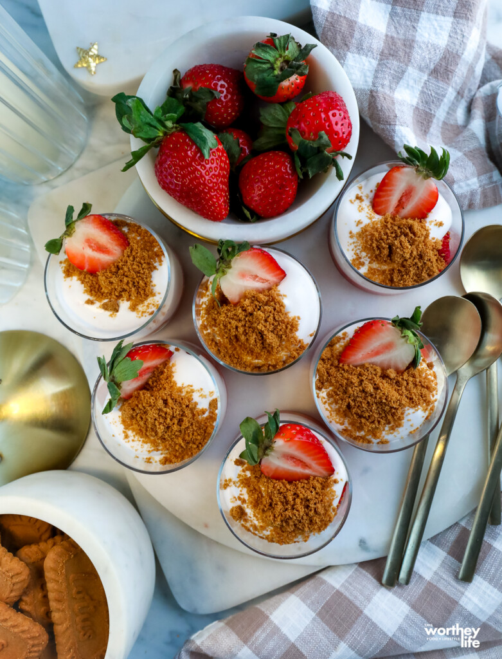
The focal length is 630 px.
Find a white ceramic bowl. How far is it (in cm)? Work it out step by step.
Location: (233, 55)
Edges: (225, 20), (271, 241)
Span in the image = √((271 - 225)² + (241 - 20)²) = 226 px
Physical span ≈ 11.2 cm
Distance from the camera = focal length · physical span / span in the image = 630 · 11.2 / 226 = 31.2 cm
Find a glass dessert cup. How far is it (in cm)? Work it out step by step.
Location: (298, 545)
Edges: (232, 531), (344, 459)
Span in the image = √((344 - 232)² + (531 - 459)²) = 133 px
Physical span ≈ 7.0 cm
Distance from the camera = focal length · physical span / span in the image = 630 · 7.0 / 133 = 33.2 cm
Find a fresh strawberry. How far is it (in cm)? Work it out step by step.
Location: (179, 154)
Edges: (121, 92), (227, 213)
Span in the image = √((227 - 121)² + (213 - 92)²) = 161 px
Physical span ≈ 7.5 cm
Distance from the camera = focal length · physical span / span in the image = 630 · 7.5 / 161 = 29.3 cm
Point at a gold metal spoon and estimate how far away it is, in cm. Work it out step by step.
Location: (452, 356)
Edges: (387, 585), (461, 297)
Span in the image = √((461 - 387)² + (585 - 297)²) = 297 px
Physical span ≈ 16.4 cm
Distance from the camera = focal length · physical span / span in the image = 630 · 16.4 / 297 = 34.8 cm
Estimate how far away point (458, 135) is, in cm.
36.5
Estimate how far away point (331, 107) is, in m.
0.294
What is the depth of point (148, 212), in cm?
36.7
